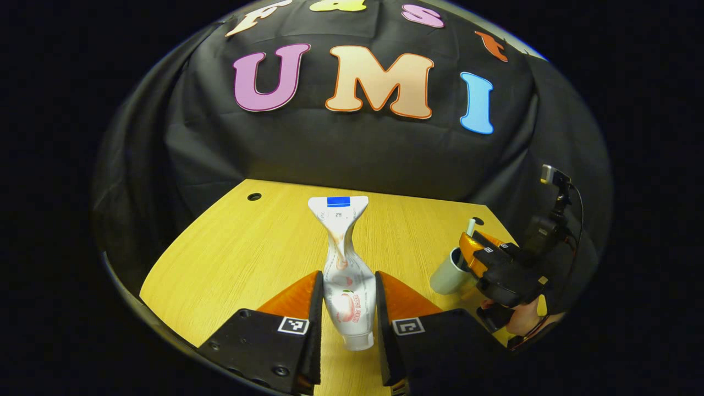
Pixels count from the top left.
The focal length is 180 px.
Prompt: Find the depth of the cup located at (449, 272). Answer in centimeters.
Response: 24.5 centimeters.

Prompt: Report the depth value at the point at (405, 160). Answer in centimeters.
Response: 59.0 centimeters.

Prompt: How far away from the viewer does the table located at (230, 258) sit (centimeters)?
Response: 30.1 centimeters.

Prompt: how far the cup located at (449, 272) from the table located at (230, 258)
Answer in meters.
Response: 0.434 meters.

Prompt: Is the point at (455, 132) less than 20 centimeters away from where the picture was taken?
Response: No.

